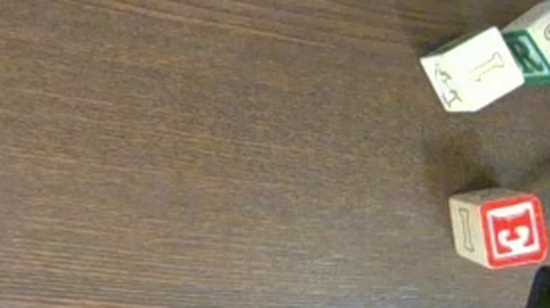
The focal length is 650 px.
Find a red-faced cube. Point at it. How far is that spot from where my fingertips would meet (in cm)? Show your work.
Where the fingertips would meet: pixel (208, 307), depth ≈ 9.5 cm
Red-faced cube: pixel (497, 215), depth ≈ 29.5 cm
Forward = object depth − fingertip depth = 29.5 − 9.5 = 20.0 cm
Right of the fingertips ≈ 13.1 cm
Down from the fingertips ≈ 2.9 cm
Total distance = √(forward² + right² + down²) = √(20.0² + 13.1² + 2.9²) = 24.1 cm
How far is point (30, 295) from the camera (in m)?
0.302
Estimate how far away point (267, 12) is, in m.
0.321
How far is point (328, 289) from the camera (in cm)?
31.7
